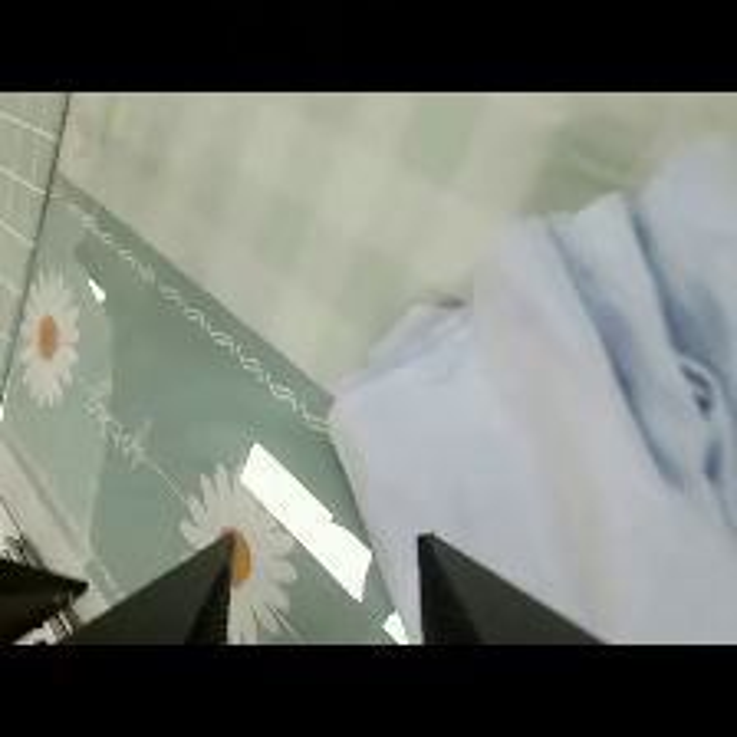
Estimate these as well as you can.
[INFO] the point at (304, 199) camera range (centimeters): 40.9
[INFO] camera-nearest of the point at (363, 389) and the point at (567, 182): point at (567, 182)
[INFO] which nearer the point at (366, 587) vs the point at (185, 281): point at (366, 587)
[INFO] range to the point at (455, 587) (centimeters): 16.1
